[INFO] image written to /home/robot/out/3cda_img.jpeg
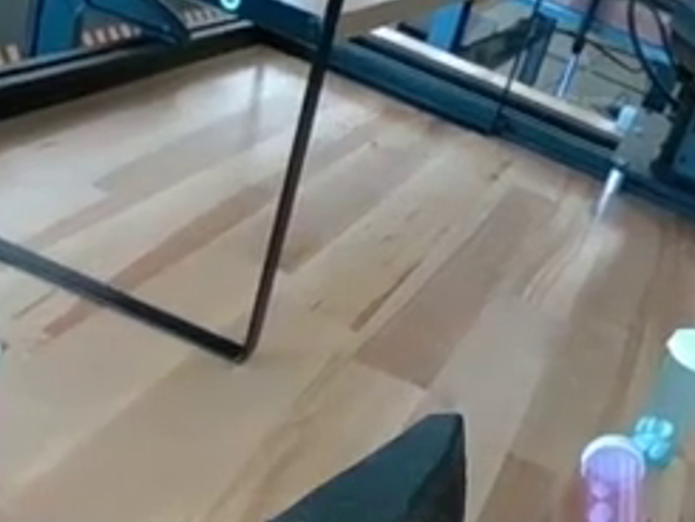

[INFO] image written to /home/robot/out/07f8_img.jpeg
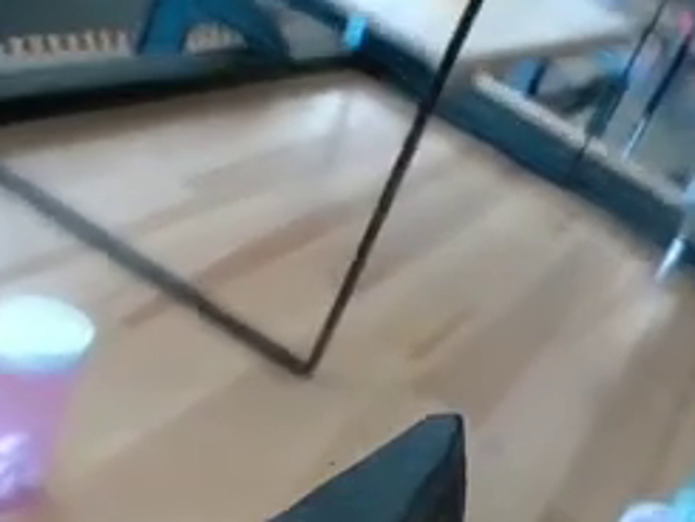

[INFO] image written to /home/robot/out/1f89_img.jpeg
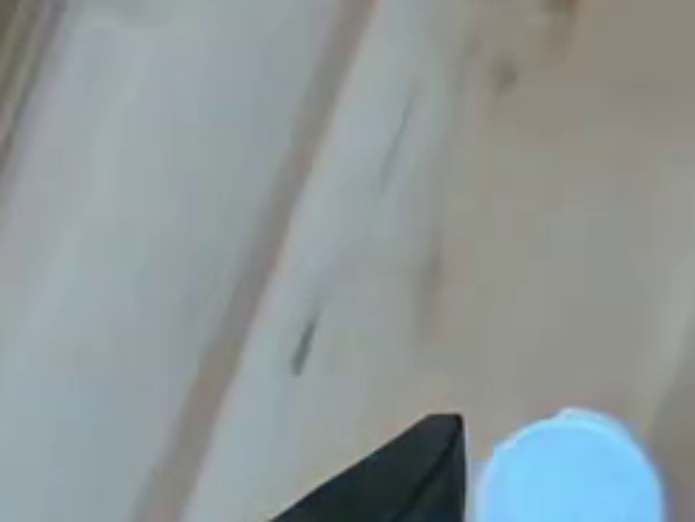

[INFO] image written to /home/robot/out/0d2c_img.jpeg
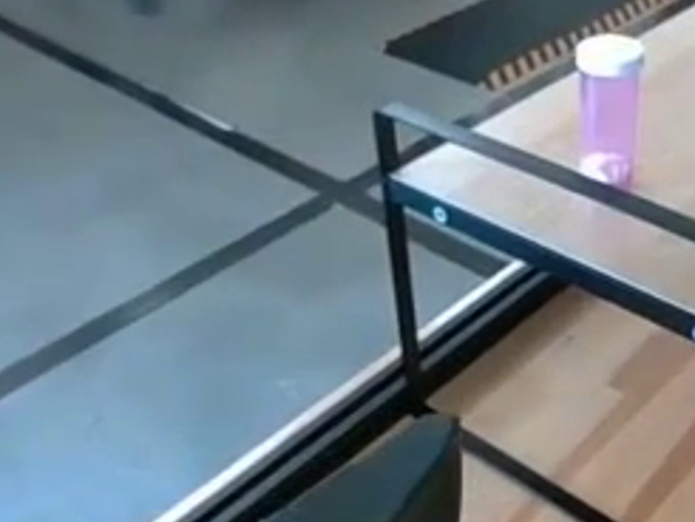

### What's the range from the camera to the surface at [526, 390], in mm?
500

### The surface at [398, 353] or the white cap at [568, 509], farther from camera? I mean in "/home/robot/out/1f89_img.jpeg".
surface at [398, 353]

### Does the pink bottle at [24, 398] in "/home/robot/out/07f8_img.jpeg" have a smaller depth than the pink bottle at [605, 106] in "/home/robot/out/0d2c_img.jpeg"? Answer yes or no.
yes

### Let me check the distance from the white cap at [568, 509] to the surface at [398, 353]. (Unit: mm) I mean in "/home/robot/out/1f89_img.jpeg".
77

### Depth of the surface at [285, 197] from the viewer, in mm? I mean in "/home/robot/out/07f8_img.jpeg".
548

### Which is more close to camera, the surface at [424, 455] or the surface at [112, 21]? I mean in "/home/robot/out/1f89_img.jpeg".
surface at [424, 455]

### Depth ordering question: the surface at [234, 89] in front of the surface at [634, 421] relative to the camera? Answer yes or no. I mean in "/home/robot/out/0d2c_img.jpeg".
no

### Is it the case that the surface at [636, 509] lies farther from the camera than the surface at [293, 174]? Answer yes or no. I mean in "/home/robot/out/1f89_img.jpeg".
no

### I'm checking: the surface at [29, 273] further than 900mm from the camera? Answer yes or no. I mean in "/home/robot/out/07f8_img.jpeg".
no

